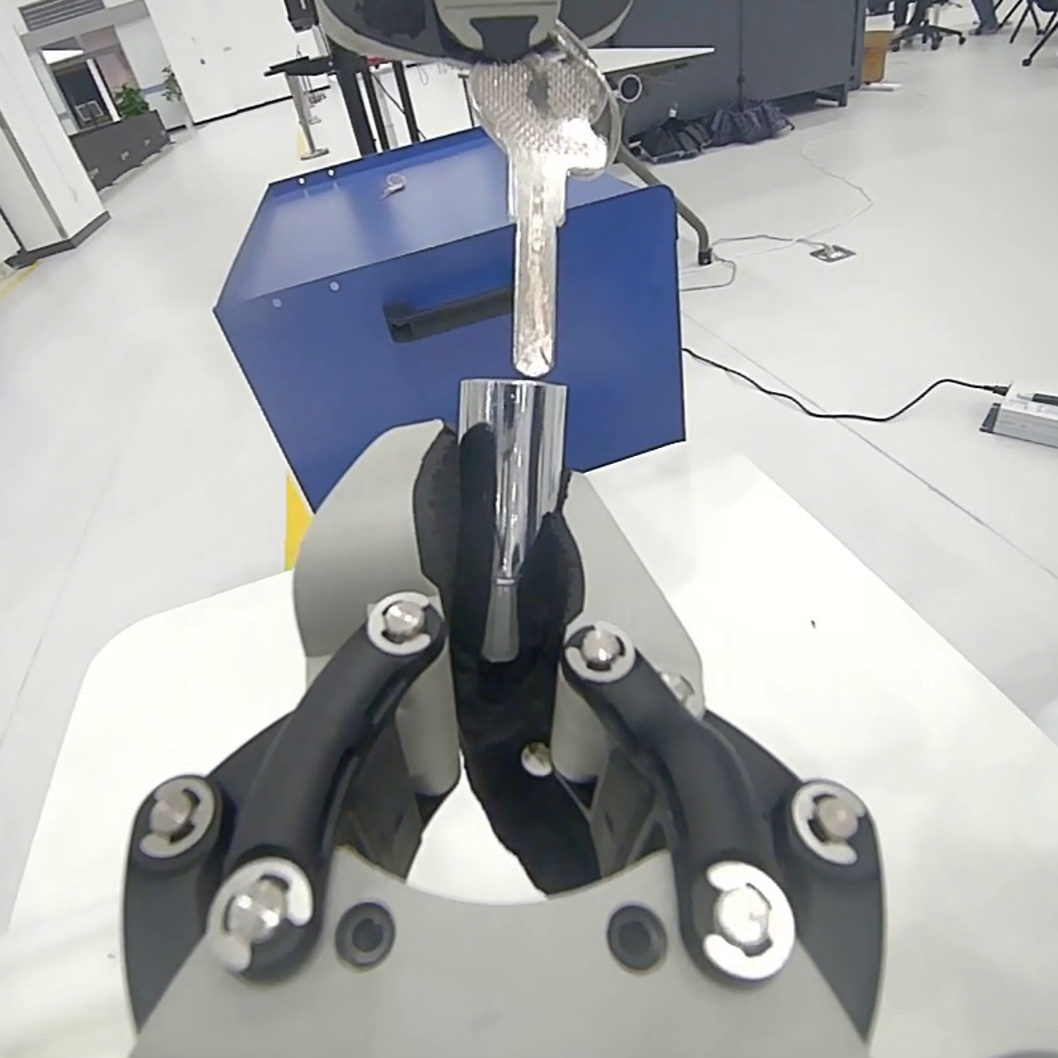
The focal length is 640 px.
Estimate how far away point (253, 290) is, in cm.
54.3
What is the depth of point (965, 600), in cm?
110.3
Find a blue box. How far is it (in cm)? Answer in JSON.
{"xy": [449, 305], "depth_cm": 53.6}
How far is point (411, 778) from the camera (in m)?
0.09
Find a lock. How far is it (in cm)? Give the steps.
Pixel: (513, 495)
Opposite edges: (513, 379), (513, 655)
Apparent size = 655 − 379 = 276 px
Real size ≈ 5.1 cm
Depth = focal length × real size ÷ apparent size = 640 × 5.1 ÷ 276 = 11.8 cm
